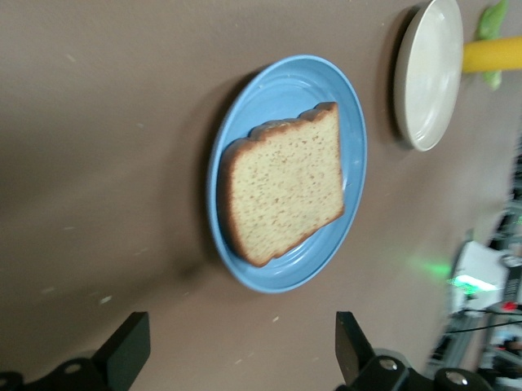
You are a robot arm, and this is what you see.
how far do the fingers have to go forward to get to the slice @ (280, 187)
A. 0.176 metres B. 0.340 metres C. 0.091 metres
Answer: C
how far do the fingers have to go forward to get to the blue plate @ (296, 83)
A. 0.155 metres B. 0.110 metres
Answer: B
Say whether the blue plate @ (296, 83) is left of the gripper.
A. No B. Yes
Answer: A
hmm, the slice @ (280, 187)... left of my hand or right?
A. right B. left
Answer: A
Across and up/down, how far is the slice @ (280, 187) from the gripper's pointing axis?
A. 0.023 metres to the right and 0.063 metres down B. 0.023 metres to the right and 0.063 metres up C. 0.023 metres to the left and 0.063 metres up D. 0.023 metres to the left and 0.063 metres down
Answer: B
